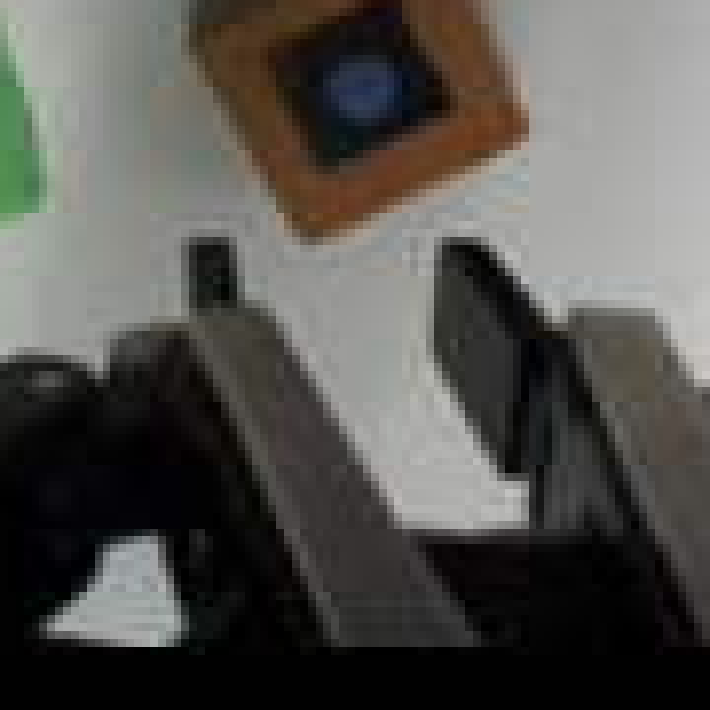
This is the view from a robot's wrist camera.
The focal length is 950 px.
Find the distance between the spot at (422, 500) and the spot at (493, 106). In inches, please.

Roughly 7.9 inches in a straight line.

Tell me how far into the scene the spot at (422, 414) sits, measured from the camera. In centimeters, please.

That's 44.7 centimeters.

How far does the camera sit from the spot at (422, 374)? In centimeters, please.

I'd estimate 43.7 centimeters.

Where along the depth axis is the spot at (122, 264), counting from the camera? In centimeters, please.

About 38.9 centimeters from the camera.

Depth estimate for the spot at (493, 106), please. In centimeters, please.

It's roughly 34.0 centimeters from the lens.

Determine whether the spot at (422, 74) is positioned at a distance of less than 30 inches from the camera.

Yes.

